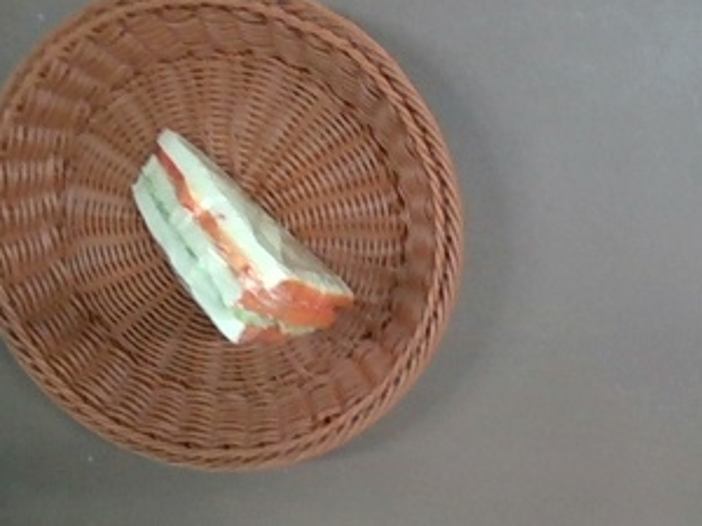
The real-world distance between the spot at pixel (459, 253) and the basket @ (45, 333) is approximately 26.0 cm.
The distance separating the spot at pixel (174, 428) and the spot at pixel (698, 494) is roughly 35.9 cm.
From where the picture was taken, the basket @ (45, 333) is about 58.5 cm away.
